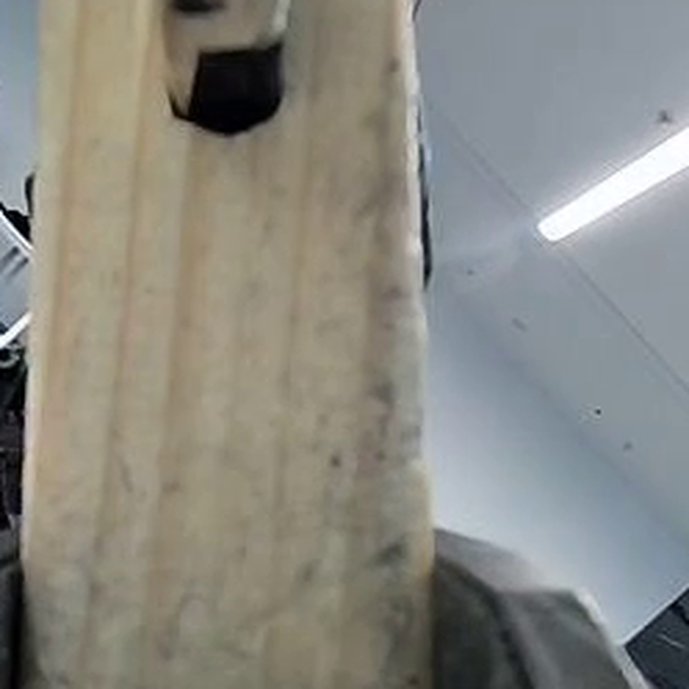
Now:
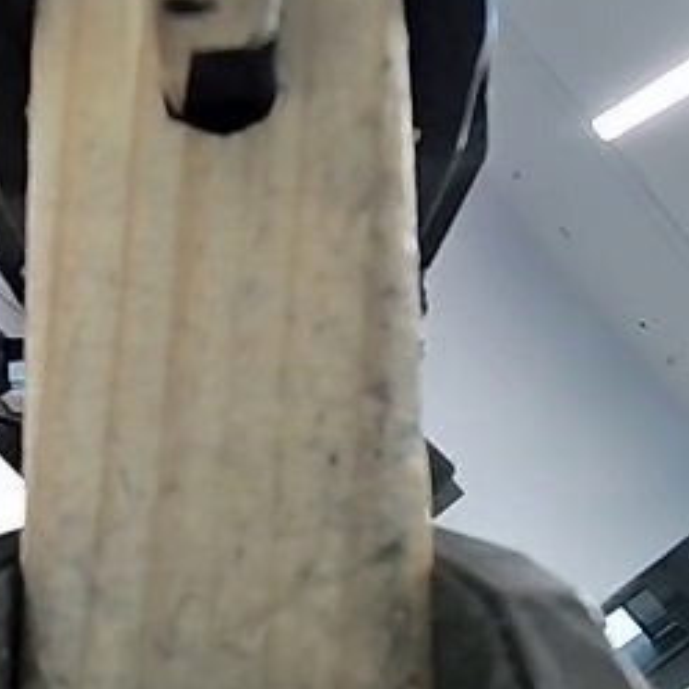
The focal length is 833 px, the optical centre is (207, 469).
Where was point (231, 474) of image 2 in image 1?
moved
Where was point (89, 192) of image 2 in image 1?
moved
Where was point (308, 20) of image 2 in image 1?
moved
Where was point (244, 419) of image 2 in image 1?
moved
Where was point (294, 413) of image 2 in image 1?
moved
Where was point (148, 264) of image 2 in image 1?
moved
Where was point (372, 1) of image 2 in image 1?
moved
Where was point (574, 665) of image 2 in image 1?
on the gripper
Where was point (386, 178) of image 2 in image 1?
moved
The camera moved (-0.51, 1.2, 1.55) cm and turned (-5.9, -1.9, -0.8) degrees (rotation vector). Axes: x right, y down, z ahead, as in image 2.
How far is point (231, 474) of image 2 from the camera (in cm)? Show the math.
Same point in image 1: it moved, so can't triangulate
Depth by eye ≈ 7.9 cm
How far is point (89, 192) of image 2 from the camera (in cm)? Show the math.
Same point in image 1: it moved, so can't triangulate
Depth by eye ≈ 8.5 cm
